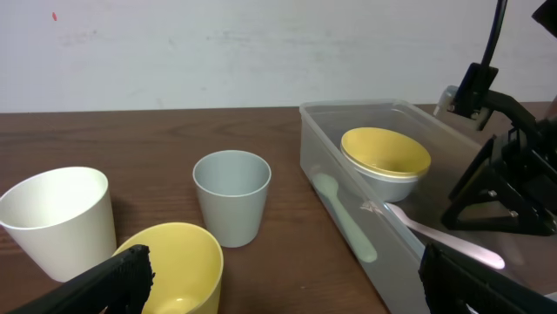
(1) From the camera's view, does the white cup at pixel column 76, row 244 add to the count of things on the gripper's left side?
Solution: yes
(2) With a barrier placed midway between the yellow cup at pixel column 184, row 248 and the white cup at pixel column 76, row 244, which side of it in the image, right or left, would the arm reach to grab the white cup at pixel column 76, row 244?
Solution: left
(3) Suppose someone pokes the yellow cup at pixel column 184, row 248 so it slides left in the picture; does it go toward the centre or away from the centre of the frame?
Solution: away from the centre
